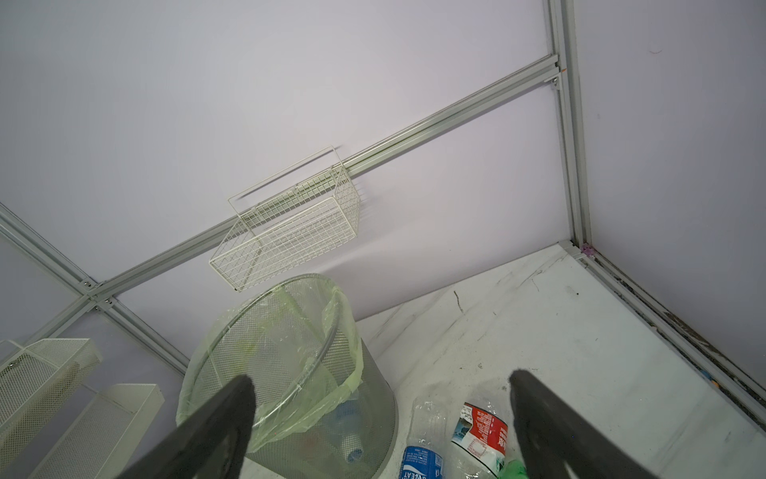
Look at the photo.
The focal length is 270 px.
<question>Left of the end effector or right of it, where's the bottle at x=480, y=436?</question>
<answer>Confirmed: right.</answer>
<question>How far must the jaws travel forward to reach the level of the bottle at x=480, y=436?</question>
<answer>Roughly 174 millimeters ahead of the tips.</answer>
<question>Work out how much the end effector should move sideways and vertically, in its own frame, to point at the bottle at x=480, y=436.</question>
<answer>Go 152 millimeters to the right and 349 millimeters down.</answer>
